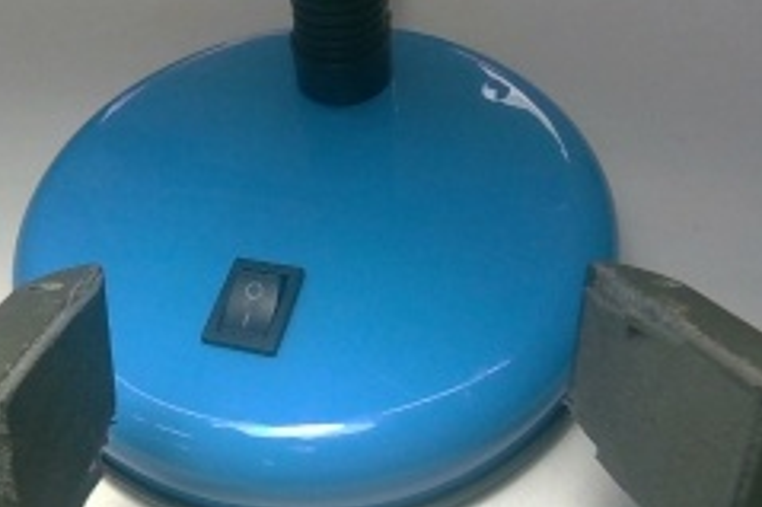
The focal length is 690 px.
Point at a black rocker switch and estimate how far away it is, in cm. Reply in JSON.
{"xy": [253, 307], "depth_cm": 13.6}
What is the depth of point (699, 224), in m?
0.167
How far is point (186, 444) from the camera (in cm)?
12.6
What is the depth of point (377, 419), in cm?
12.3
